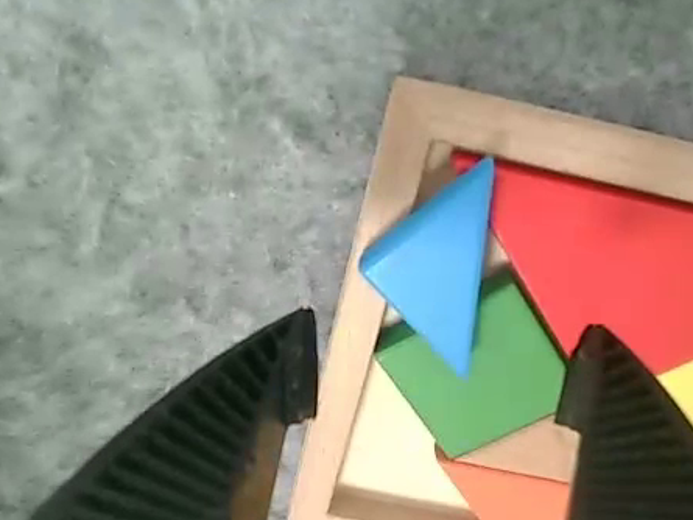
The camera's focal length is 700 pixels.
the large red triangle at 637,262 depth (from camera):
146 mm.
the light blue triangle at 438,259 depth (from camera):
143 mm.
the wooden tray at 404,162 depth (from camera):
142 mm.
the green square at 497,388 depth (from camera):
161 mm.
